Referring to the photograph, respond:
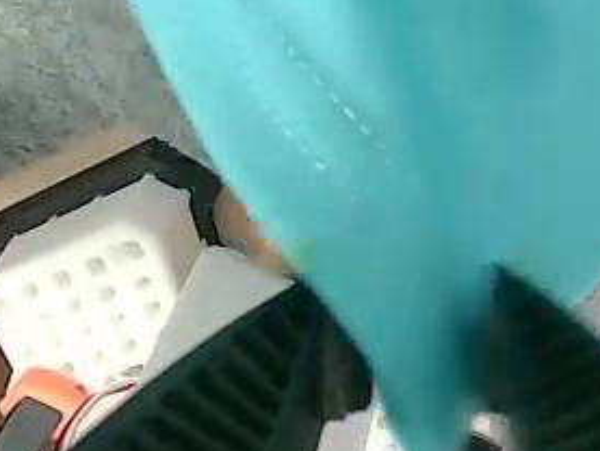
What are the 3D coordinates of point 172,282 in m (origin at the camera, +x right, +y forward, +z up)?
(-0.026, 0.211, -0.012)

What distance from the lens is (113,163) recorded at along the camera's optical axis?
21.5cm

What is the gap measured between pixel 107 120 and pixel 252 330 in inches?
4.08

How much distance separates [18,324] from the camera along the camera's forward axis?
0.767ft

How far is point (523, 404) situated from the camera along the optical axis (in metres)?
0.104

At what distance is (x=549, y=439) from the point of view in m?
0.099

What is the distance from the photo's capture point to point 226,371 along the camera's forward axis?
0.109 m

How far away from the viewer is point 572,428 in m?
0.099

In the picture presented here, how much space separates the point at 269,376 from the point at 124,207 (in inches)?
4.18

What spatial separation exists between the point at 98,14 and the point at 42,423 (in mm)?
101

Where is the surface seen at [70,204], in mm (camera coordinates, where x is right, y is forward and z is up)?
(-49, 223, 5)

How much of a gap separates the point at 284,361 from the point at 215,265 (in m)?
0.094

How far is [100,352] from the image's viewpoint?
231 mm

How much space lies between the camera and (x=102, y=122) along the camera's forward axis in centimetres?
20.8

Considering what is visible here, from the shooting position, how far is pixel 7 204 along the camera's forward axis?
0.237 m

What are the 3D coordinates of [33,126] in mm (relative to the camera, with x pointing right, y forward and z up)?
(-55, 215, 21)
